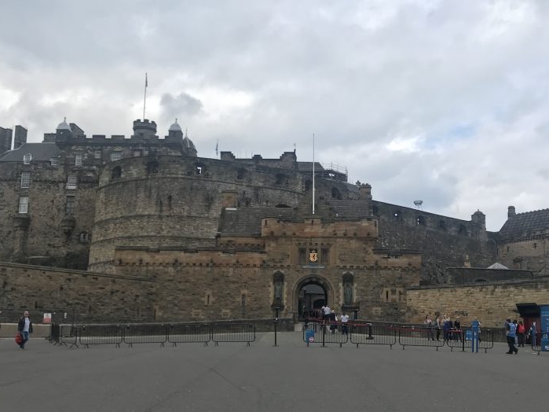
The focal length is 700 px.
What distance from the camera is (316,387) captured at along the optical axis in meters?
10.5

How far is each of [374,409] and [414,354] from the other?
1050 centimetres

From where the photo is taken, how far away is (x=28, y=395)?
9388 mm

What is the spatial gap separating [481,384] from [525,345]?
1498 centimetres

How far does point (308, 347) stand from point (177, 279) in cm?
1550

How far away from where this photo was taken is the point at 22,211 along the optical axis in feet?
173

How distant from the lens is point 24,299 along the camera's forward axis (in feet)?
98.2

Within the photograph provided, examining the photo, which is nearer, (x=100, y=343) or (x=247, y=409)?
(x=247, y=409)

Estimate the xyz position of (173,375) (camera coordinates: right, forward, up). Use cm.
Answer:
(-172, 1186, -287)

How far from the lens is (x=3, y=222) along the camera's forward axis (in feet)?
173

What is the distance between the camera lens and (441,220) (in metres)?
58.4

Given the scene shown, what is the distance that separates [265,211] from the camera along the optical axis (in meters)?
42.2

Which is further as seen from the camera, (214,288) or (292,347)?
(214,288)

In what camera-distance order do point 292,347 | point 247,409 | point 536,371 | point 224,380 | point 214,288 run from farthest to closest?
point 214,288 > point 292,347 > point 536,371 > point 224,380 > point 247,409

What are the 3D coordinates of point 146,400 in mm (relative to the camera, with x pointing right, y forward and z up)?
(-1627, 8897, -2471)

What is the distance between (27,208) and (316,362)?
4237 cm

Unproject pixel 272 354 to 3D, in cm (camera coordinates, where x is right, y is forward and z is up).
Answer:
(-4, 1709, -364)

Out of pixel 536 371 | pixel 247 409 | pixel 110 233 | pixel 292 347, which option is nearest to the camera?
pixel 247 409

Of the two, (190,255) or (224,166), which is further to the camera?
(224,166)

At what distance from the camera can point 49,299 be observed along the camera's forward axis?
101ft

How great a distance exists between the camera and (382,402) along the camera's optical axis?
9035mm

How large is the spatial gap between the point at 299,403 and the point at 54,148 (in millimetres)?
54938

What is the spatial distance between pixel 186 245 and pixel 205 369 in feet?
109
